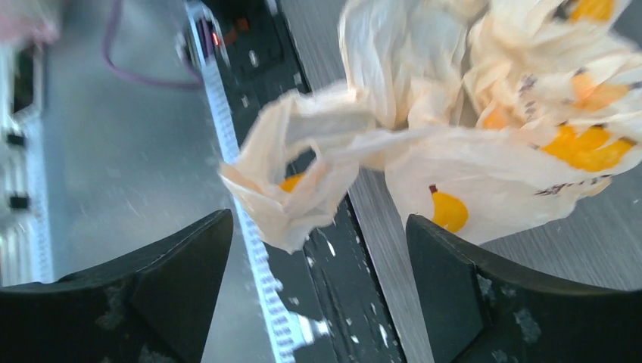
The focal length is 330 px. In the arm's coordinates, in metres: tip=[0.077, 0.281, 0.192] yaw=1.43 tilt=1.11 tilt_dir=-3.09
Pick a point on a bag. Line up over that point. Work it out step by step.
Bag: pixel (295, 189)
Going straight down, the gripper lands at: (389, 234)
Error right in the picture ≈ -0.015 m
Error up in the picture ≈ 0.016 m
Picture right, in the arm's axes = (cos(yaw), sin(yaw)) = (cos(1.43), sin(1.43)) = (0.140, 0.990)
Picture up, in the arm's axes = (-sin(yaw), cos(yaw)) = (-0.990, 0.140)
Move = error right × picture right + error up × picture up = -0.015 × (0.140, 0.990) + 0.016 × (-0.990, 0.140) = (-0.018, -0.013) m
Target = tip + move = (0.077, 0.281) + (-0.018, -0.013) = (0.059, 0.268) m
Distance to move = √((-0.018)² + (-0.013)²) = 0.022 m
Already lined up (within 0.02 m)? 0.022 ≥ 0.02, so no
